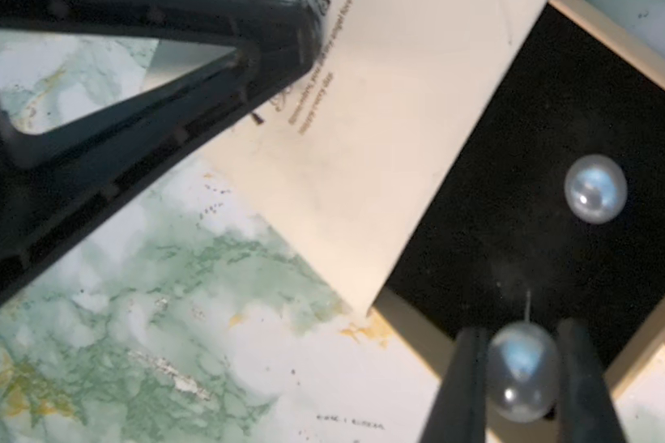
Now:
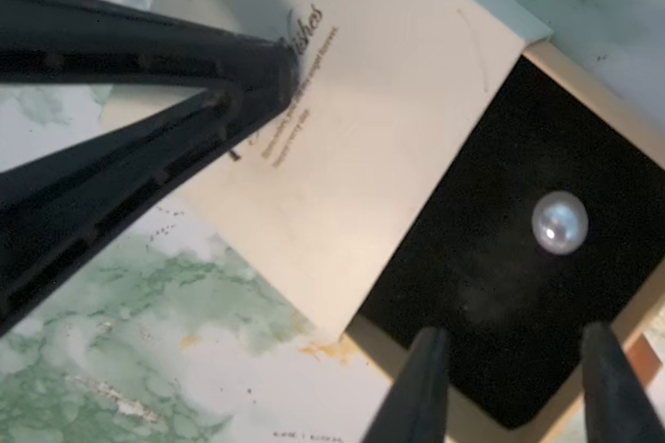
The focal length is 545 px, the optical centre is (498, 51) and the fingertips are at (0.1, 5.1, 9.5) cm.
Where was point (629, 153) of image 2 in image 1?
out of view
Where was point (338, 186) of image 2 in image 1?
[362, 153]
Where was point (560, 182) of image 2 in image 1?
[596, 145]
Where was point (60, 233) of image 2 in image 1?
[79, 188]
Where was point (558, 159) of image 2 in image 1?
[593, 120]
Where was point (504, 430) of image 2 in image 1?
[540, 419]
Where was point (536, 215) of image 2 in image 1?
[569, 181]
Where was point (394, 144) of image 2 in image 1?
[417, 108]
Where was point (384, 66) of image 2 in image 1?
[406, 24]
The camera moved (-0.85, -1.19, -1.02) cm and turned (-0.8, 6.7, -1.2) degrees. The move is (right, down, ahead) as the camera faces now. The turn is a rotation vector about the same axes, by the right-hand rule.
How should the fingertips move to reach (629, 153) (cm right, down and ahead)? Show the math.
Match in image 1: out of view, so can't triangulate
Depth by eye ≈ 12.9 cm
Right of the camera = (x − centre x) × depth / focal length = (629 − 498) × 12.9 / 545 = 3.1 cm
Down from the camera = (y − centre y) × depth / focal length = (153 − 51) × 12.9 / 545 = 2.4 cm
Offset = (right, down, depth) − fingertips = (3.1, 2.4, 12.9) − (0.1, 5.1, 9.5) = (3.0, -2.7, 3.4) cm
Is that point where the fingertips would close? no
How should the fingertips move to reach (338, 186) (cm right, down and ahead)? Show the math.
Match in image 1: (362, 153)
Lens distortion: small
Without the rotation = (362, 153) rotated by (0.8, -6.7, 1.2) degrees = (290, 145)
Disparity in x = 290 − 338 = -48 px
Pixels from centre = 290 − 498 = -208 px
Depth = (focal length × move right − pixels from centre × move ahead) / disparity = (545 × (-0.85) − (-208) × (-1.02)) / (-48) = (-463.25 − 212.16) / (-48) = -675.41 / (-48) = 14.1 cm
Right of the camera ≈ -4.2 cm
Down from the camera ≈ 3.3 cm
Offset = (right, down, depth) − fingertips = (-4.2, 3.3, 14.1) − (0.1, 5.1, 9.5) = (-4.3, -1.8, 4.6) cm
Is that point where the fingertips would close? no
